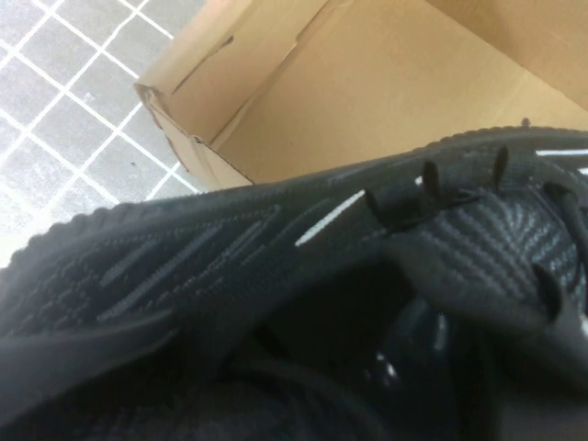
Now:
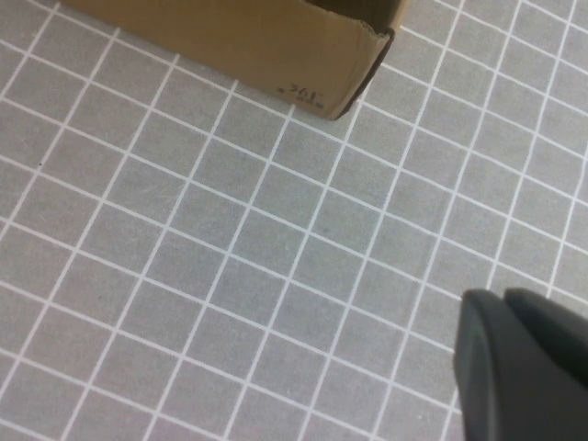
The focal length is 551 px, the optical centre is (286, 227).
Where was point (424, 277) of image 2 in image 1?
out of view
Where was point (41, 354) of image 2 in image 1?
out of view
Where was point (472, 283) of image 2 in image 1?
out of view
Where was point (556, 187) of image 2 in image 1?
out of view
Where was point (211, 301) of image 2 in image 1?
out of view
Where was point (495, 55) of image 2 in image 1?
out of view
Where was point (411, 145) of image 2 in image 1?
out of view
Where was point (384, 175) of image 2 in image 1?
out of view
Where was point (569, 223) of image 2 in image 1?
out of view
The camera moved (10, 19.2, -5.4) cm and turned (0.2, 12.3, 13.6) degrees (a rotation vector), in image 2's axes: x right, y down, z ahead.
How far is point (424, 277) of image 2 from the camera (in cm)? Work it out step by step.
Match in image 1: out of view, so can't triangulate
Estimated depth ≈ 42.2 cm
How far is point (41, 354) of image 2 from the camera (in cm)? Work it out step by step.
Match in image 1: out of view, so can't triangulate
Estimated depth ≈ 36.4 cm
